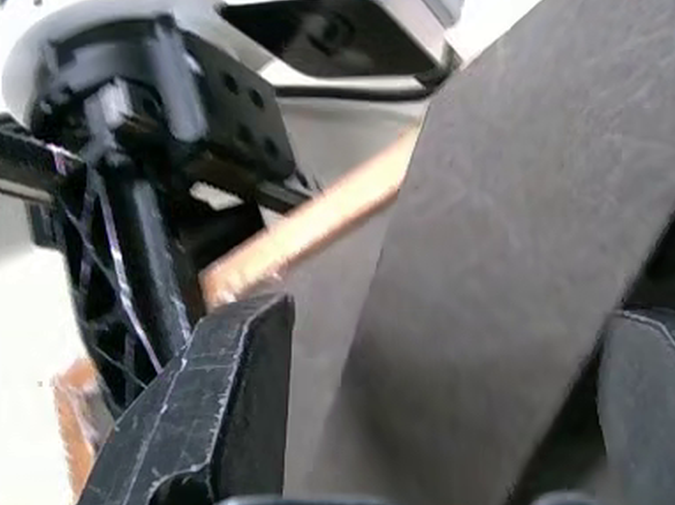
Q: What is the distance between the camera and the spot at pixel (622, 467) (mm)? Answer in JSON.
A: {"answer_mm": 97}
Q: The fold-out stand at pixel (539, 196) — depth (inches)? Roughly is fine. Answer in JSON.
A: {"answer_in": 4}
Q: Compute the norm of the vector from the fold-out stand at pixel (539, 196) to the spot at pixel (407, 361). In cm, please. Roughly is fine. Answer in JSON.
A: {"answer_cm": 3}
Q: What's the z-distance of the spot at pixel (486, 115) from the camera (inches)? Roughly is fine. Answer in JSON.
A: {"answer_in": 4}
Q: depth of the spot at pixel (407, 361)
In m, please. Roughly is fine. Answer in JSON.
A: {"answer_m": 0.11}
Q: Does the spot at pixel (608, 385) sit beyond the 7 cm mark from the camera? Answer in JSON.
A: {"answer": true}
